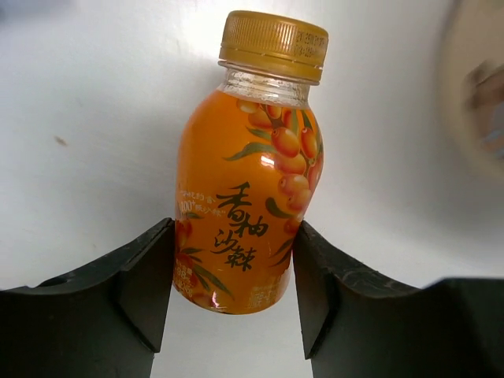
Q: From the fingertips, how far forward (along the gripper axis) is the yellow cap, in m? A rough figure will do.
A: 0.01
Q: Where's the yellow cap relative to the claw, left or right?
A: right
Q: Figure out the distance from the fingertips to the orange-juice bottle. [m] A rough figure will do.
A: 0.06
